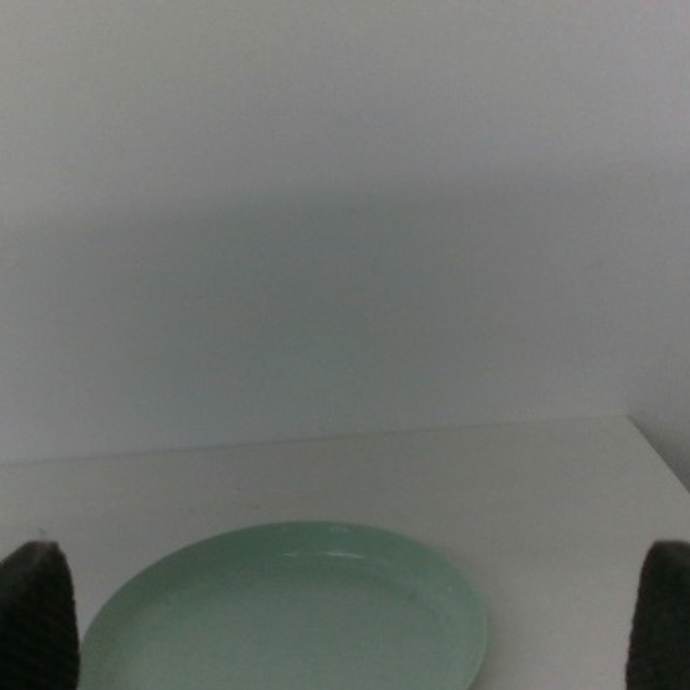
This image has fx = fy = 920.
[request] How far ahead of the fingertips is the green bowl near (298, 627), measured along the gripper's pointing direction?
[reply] Still 283 mm.
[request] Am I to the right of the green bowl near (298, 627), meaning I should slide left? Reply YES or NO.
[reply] YES
